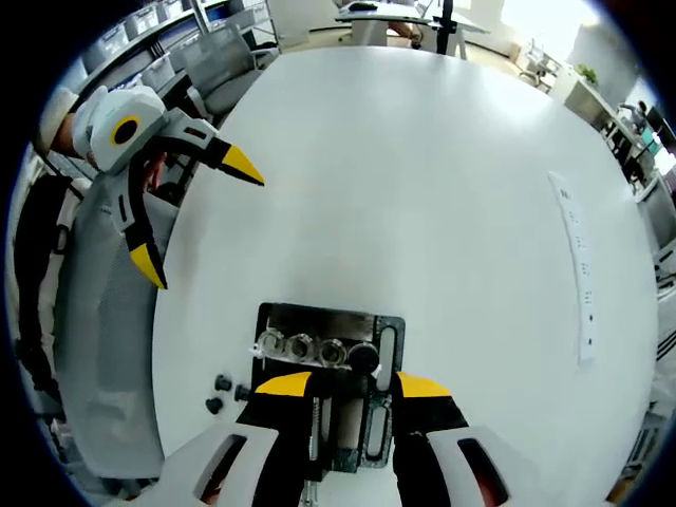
What's the camera's distance to the surface at column 473, row 209?
A. 417 millimeters
B. 772 millimeters
C. 225 millimeters
=> C
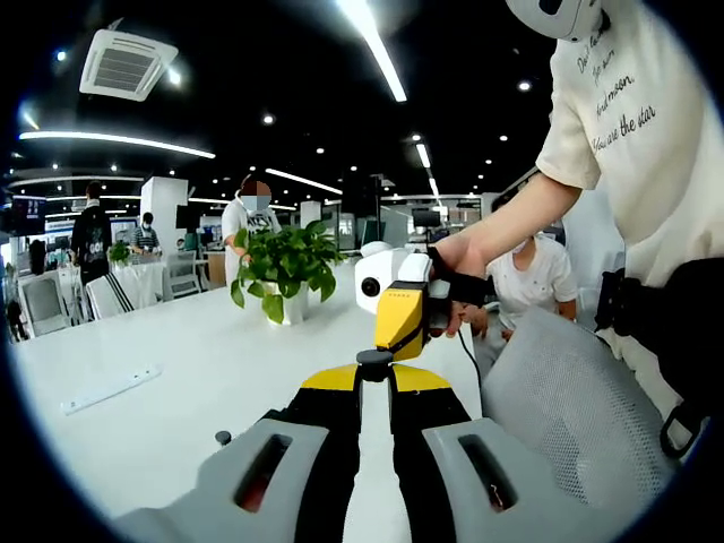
What's the camera's distance to the surface at column 274, row 412?
A. 278 millimeters
B. 448 millimeters
C. 173 millimeters
=> A
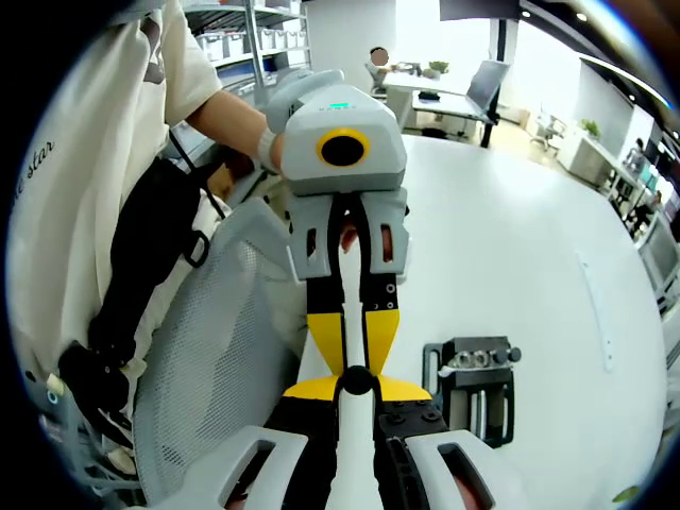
What's the camera's distance to the surface at column 255, row 362?
A. 402 millimeters
B. 264 millimeters
C. 612 millimeters
D. 931 millimeters
=> B
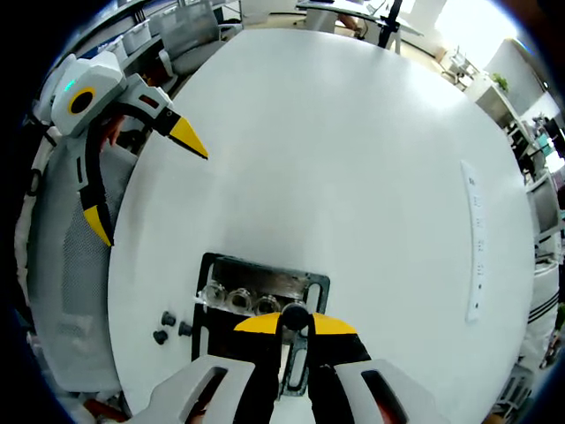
What's the camera's distance to the surface at column 188, row 306?
A. 181 millimeters
B. 89 millimeters
=> A
